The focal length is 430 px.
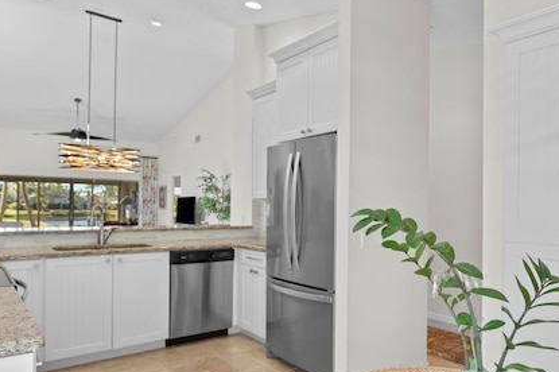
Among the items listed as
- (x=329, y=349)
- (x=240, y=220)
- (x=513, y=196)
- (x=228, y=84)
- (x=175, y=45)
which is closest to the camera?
(x=513, y=196)

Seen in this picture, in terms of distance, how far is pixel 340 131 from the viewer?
3.05 m

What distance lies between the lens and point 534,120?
6.72 feet

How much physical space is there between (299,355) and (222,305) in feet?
3.92

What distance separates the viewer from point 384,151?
319cm

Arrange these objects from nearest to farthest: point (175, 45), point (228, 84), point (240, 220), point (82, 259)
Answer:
point (82, 259), point (240, 220), point (175, 45), point (228, 84)

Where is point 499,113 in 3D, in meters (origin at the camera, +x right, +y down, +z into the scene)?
(1.21, -0.40, 2.24)

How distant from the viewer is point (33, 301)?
342cm

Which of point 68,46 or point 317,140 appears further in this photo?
point 68,46

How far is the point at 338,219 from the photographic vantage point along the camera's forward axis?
301 cm

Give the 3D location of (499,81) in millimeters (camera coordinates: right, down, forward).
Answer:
(1213, -576, 2245)

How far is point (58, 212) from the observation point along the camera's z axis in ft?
34.5

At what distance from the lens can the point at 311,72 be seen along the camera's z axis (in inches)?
136

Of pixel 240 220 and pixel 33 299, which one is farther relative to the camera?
pixel 240 220

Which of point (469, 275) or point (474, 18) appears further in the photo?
point (474, 18)

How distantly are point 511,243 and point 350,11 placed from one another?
194cm

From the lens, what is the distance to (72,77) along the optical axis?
25.3ft

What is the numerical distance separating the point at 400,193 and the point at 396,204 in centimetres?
9

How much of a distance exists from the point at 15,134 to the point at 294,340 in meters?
8.62

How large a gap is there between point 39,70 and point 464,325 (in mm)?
8170

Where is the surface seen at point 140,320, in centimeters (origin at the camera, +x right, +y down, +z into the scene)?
(-118, 117, 381)

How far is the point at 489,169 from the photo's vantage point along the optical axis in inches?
89.2

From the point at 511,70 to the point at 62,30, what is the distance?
589cm
